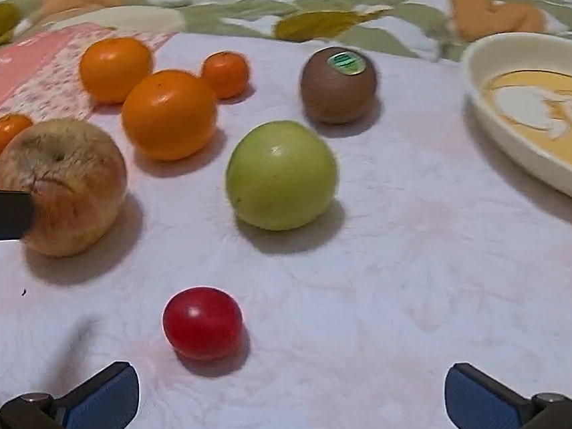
- If this photo were flipped top-to-bottom, on which side would the cream bowl at (x=516, y=51) appear, left or right?
= right
- Suppose two copies of the cream bowl at (x=516, y=51) slid sideways at the same speed in opposite directions. Which way, left or right, is the one that exits the photo first going?
= right
